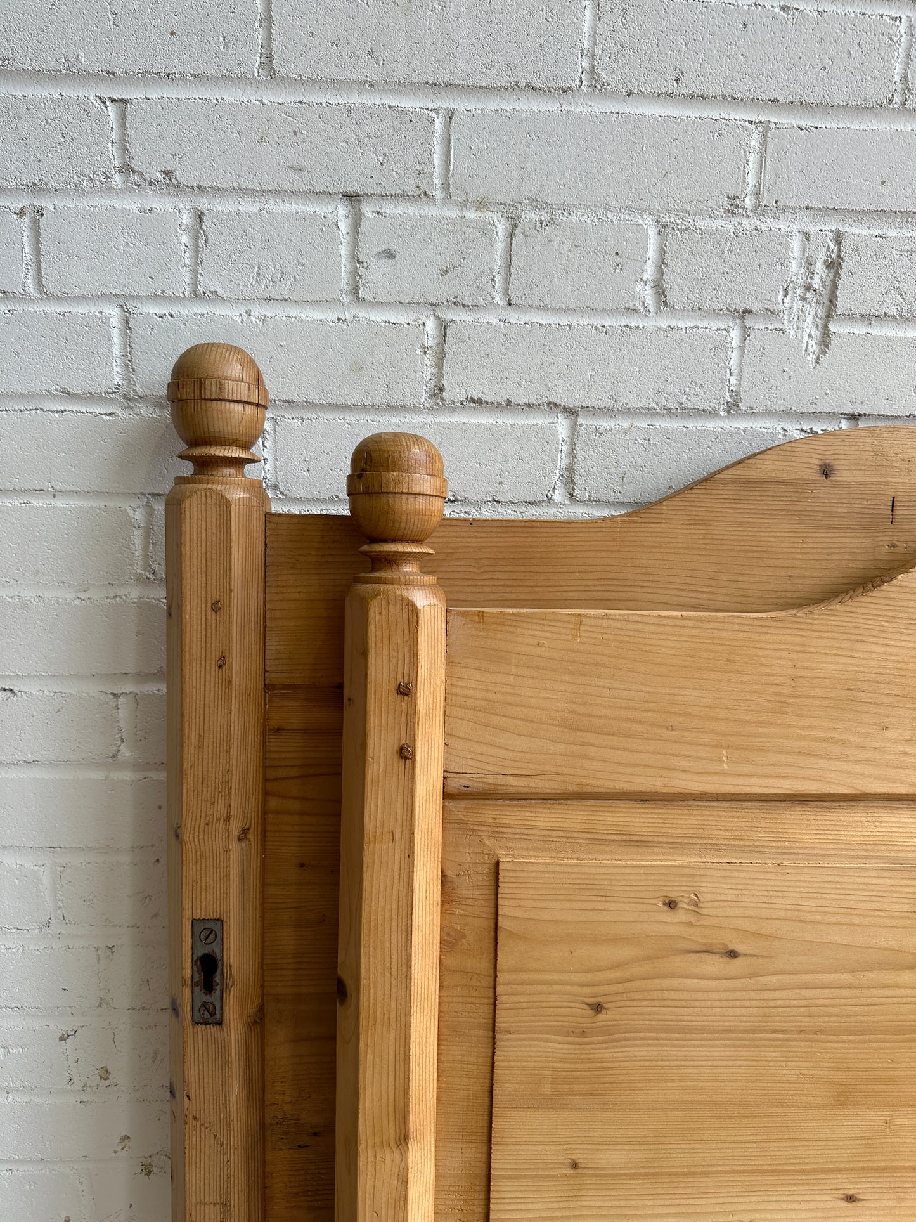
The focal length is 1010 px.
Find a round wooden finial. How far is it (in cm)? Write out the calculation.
Location: (217, 407)
Endpoints: (212, 344), (224, 475)
Apparent size = sqrt((224 - 212)**2 + (475 - 344)**2) = 132 px
Real size ~ 8.5 cm
Distance = focal length * real size / apparent size = 1010 * 8.5 / 132 = 65.0 cm
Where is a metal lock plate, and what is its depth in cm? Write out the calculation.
Location: (206, 971)
Endpoints: (205, 920), (206, 1025)
Apparent size = sqrt((206 - 205)**2 + (1025 - 920)**2) = 105 px
Real size ~ 6.8 cm
Distance = focal length * real size / apparent size = 1010 * 6.8 / 105 = 65.4 cm
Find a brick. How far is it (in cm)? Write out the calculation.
Location: (283, 144)
Endpoints: (130, 137), (430, 154)
Apparent size = sqrt((430 - 130)**2 + (154 - 137)**2) = 300 px
Real size ~ 21.9 cm
Distance = focal length * real size / apparent size = 1010 * 21.9 / 300 = 73.7 cm
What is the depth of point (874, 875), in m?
0.652
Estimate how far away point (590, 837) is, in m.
0.647
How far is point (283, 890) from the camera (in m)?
0.664
